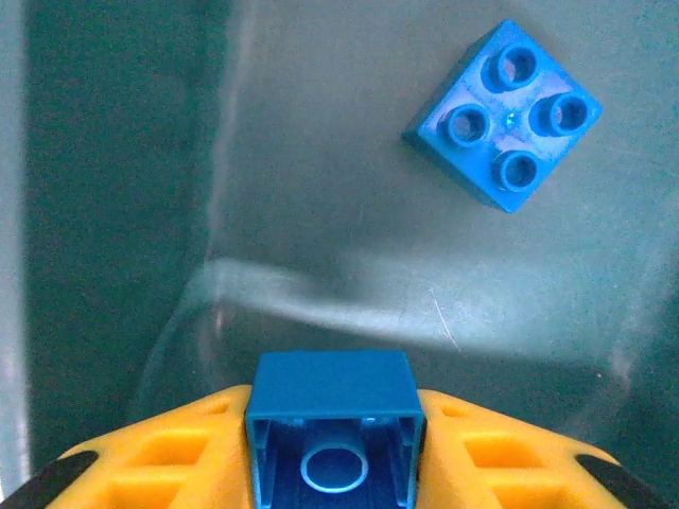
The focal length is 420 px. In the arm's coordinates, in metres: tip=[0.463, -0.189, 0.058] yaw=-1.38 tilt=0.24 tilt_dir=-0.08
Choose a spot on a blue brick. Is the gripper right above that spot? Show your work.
Blue brick: pixel (334, 424)
Spot straight below the gripper: (336, 410)
Gap right in the picture: about -0.001 m
Gap up in the picture: about 0.003 m
Picture right, in the arm's axes = (cos(yaw), sin(yaw)) = (cos(-1.38), sin(-1.38)) = (0.190, -0.982)
Picture up, in the arm's axes = (-sin(yaw), cos(yaw)) = (0.982, 0.190)
Move = gap right * picture right + gap up * picture up = -0.001 * (0.190, -0.982) + 0.003 * (0.982, 0.190) = (0.003, 0.002) m
Goal = tip + move = (0.463, -0.189) + (0.003, 0.002) = (0.466, -0.187) m
Length of the move = sqrt(0.003^2 + 0.002^2) = 0.004 m
Lined up (within 0.02 m)? 0.004 < 0.02, so yes
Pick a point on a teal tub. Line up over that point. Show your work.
Teal tub: pixel (318, 212)
Spot straight below the gripper: (336, 410)
Gap right in the picture: about -0.004 m
Gap up in the picture: about 0.039 m
Picture right, in the arm's axes = (cos(yaw), sin(yaw)) = (cos(-1.38), sin(-1.38)) = (0.190, -0.982)
Picture up, in the arm's axes = (-sin(yaw), cos(yaw)) = (0.982, 0.190)
Move = gap right * picture right + gap up * picture up = -0.004 * (0.190, -0.982) + 0.039 * (0.982, 0.190) = (0.038, 0.011) m
Goal = tip + move = (0.463, -0.189) + (0.038, 0.011) = (0.501, -0.178) m
Length of the move = sqrt(0.038^2 + 0.011^2) = 0.040 m
Lined up already (within 0.02 m)? 0.040 >= 0.02, so no
